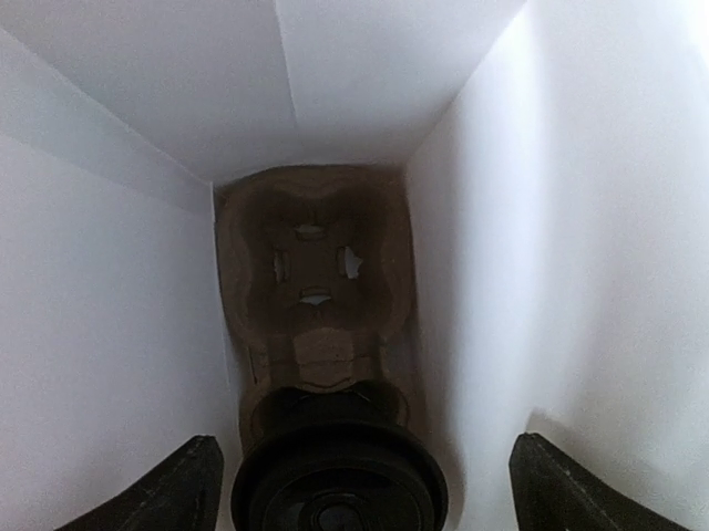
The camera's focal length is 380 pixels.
**Question:** Check whether the distance from the camera to the spot at pixel (579, 395) is below 20 centimeters.
**Answer:** Yes.

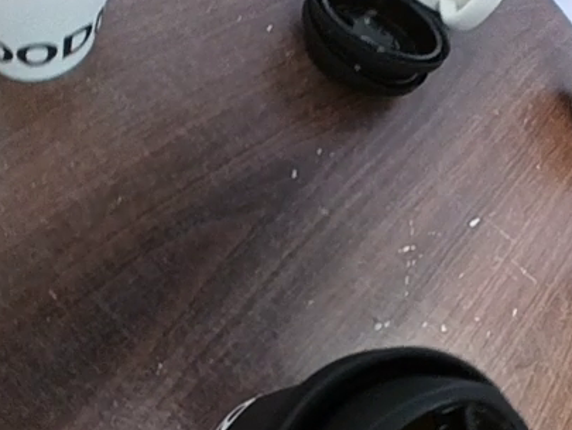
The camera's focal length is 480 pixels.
**Question:** Check whether the distance from the camera to the spot at pixel (164, 423) is below 30 centimeters.
**Answer:** Yes.

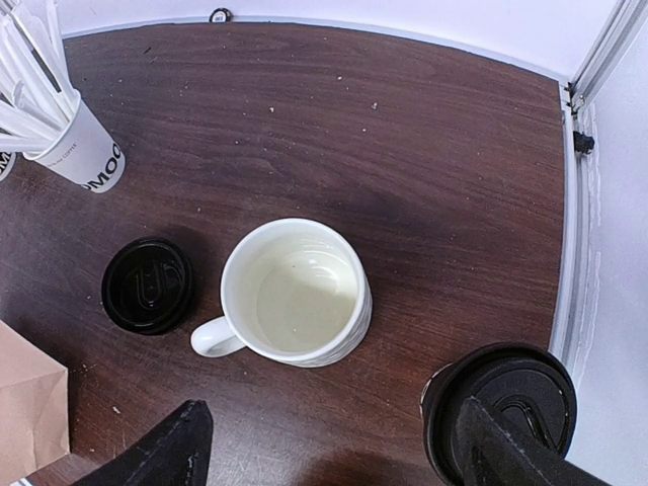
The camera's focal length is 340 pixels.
**Question:** Check whether the distance from the camera to the cream mug located at (296, 294) is below 37 centimeters.
**Answer:** Yes.

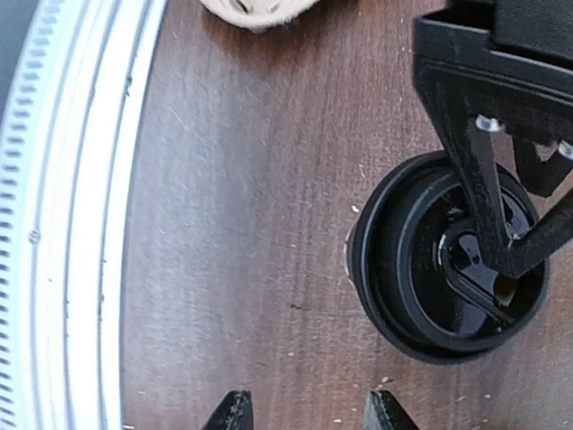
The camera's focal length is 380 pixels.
**Question:** Check whether the distance from the camera to the spot at pixel (571, 296) is below 50 centimeters.
**Answer:** Yes.

